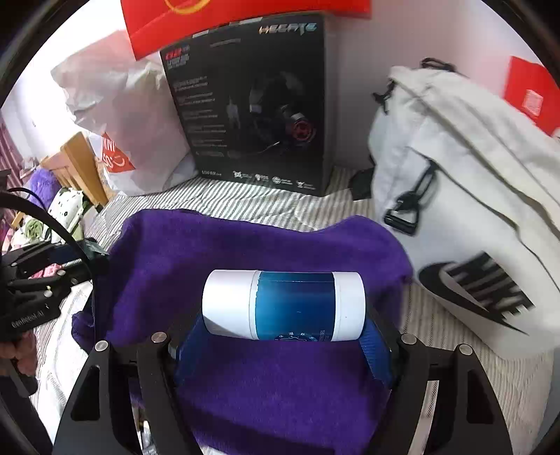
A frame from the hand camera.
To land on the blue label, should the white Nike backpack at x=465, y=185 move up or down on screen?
Down.
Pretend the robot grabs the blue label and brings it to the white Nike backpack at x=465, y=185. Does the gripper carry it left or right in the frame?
Right.
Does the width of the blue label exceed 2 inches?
No.
